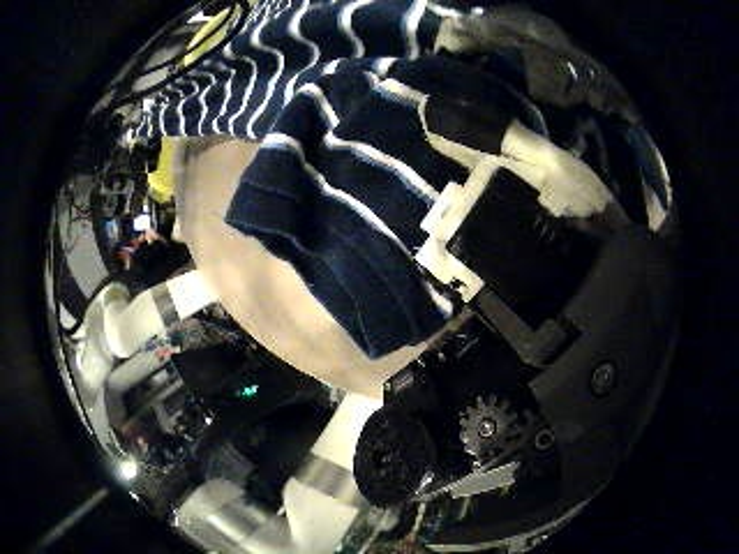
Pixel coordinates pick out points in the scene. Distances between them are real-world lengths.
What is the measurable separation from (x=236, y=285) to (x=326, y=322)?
0.443 feet

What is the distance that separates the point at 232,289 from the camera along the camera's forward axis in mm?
191

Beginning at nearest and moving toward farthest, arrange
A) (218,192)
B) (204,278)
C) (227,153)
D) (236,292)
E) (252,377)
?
1. (227,153)
2. (218,192)
3. (236,292)
4. (204,278)
5. (252,377)

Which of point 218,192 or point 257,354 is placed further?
point 257,354

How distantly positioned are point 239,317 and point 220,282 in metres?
0.056

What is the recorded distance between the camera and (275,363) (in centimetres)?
32.9

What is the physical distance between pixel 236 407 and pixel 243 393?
37 mm

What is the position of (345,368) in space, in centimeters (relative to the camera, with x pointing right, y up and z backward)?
(-1.7, -8.6, -14.4)

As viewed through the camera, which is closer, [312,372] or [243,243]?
[243,243]

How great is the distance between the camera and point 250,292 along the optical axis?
168mm

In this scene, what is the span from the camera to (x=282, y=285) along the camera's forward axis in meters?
0.138

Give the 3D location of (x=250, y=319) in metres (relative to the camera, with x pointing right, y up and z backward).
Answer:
(-0.145, -0.060, -0.194)

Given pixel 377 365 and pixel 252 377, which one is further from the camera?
pixel 252 377

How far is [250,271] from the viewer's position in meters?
0.154

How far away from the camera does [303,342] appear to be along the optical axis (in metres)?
0.156

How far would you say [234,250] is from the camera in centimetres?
15.7

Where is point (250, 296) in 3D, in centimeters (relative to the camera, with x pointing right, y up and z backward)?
(-12.7, -2.7, -17.2)

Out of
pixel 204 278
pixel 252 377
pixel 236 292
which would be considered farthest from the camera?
pixel 252 377

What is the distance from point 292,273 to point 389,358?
9.6cm

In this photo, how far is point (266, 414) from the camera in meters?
0.252

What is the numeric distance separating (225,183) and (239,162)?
0.035m

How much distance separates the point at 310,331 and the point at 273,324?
56mm

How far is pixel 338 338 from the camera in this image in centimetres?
13.2
